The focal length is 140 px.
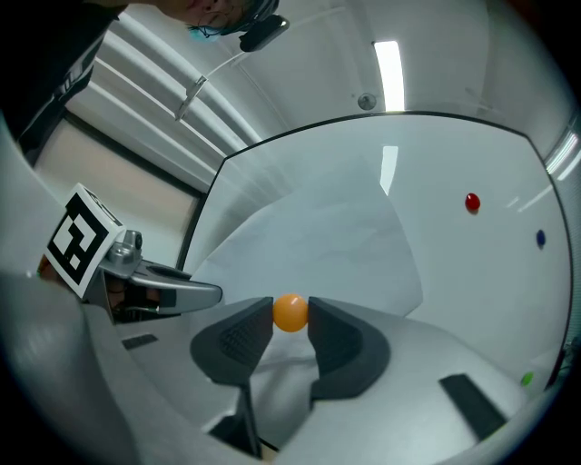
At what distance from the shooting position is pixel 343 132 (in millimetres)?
306

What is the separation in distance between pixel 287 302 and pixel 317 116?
2320 millimetres

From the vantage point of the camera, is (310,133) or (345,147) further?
(310,133)

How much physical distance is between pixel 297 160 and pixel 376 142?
0.20 m

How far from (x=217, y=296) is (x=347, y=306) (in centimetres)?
14.5

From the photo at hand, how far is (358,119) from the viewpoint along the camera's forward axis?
0.30 meters

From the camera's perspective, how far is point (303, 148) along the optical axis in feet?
1.16

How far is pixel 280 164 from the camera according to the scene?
14.75 inches

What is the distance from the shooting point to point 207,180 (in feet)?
3.48

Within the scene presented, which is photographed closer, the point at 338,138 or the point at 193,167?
the point at 338,138

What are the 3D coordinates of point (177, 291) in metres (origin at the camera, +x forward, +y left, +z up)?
(0.104, 0.109, -0.061)

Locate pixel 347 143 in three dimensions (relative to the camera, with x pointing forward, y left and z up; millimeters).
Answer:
(286, -138, 207)

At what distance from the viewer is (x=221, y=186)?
1.697 feet

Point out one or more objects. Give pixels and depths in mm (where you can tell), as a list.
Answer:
- orange magnet [290,313]: 102 mm
- sheet [318,241]

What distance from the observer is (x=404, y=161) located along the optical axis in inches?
8.03

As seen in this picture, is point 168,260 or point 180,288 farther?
point 168,260

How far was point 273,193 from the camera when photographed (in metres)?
0.34

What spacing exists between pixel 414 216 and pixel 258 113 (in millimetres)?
1942
